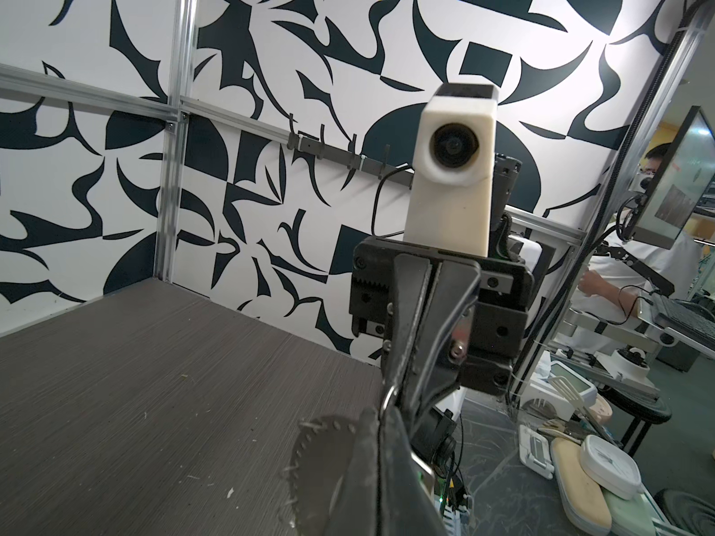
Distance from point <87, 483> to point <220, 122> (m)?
They're about 0.703 m apart.
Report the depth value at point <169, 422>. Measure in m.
It's about 0.515 m away.
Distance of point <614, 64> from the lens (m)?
Somewhere near 0.555 m.
